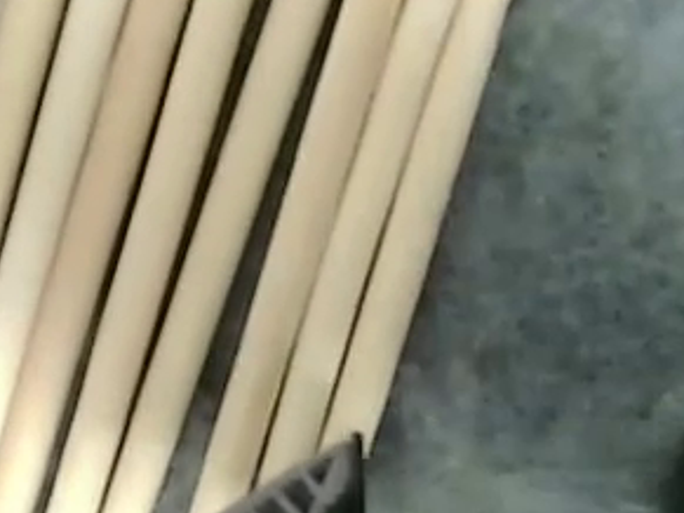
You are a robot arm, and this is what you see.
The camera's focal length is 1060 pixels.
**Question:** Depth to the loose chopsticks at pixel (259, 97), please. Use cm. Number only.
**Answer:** 12.0

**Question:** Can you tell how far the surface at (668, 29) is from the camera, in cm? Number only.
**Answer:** 11.1

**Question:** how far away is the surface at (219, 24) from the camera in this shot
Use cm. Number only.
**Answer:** 11.9

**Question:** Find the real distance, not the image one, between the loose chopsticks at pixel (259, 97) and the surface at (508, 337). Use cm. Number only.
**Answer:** 3.9

